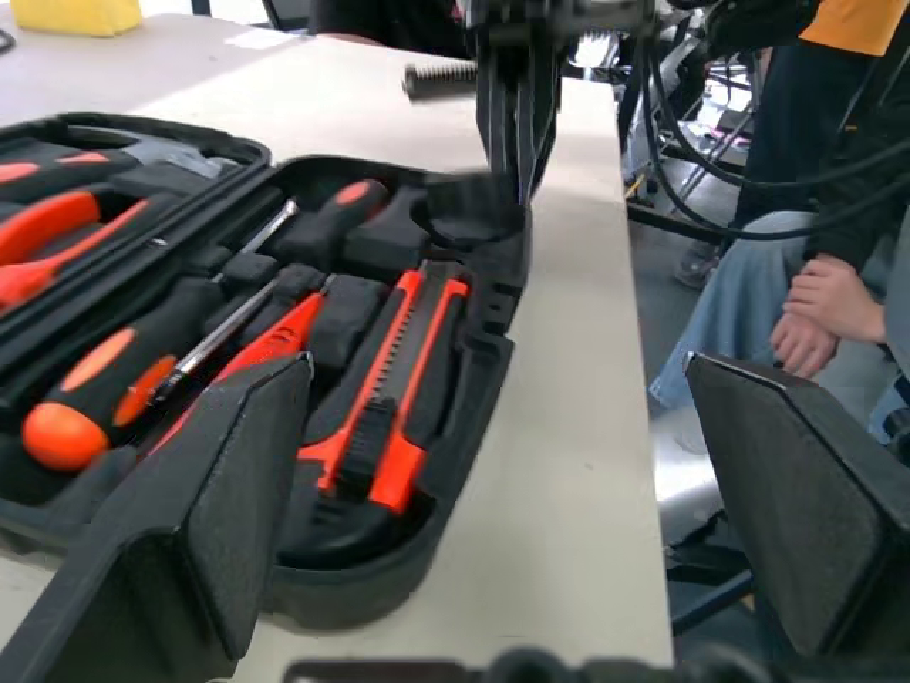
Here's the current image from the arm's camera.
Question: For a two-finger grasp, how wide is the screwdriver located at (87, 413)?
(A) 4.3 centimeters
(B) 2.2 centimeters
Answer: B

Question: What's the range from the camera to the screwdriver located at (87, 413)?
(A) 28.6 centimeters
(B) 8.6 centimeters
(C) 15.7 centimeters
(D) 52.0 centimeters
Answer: C

